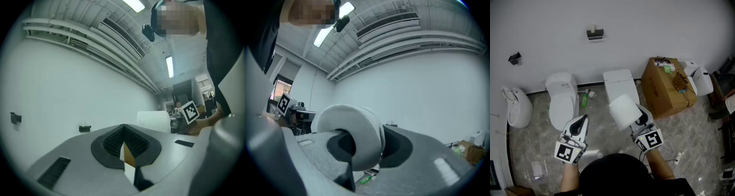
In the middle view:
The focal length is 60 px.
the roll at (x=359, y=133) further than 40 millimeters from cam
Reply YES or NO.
YES
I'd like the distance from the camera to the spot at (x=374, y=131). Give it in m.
From the viewpoint of this photo, the spot at (x=374, y=131) is 0.07 meters away.
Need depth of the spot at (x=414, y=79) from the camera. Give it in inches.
Looking through the camera, the spot at (x=414, y=79) is about 35 inches away.
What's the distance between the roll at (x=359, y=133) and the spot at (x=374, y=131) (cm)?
The spot at (x=374, y=131) lies at a distance from the roll at (x=359, y=133) of about 2 centimeters.
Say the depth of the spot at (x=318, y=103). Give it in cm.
Along the camera's viewing axis, the spot at (x=318, y=103) is 172 centimeters out.
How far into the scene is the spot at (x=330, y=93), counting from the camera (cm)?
The spot at (x=330, y=93) sits 217 centimeters from the camera.
